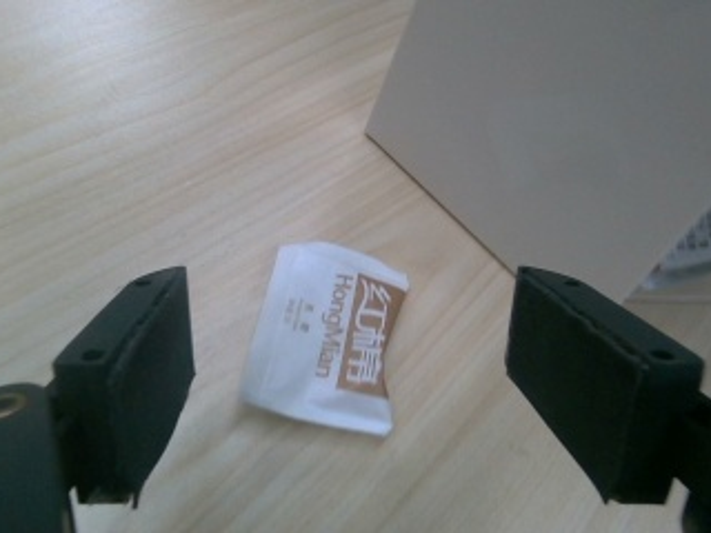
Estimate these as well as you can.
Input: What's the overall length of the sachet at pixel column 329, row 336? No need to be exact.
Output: 6 cm
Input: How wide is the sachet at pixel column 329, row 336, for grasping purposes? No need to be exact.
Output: 4 cm
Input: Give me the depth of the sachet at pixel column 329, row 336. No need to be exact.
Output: 16 cm
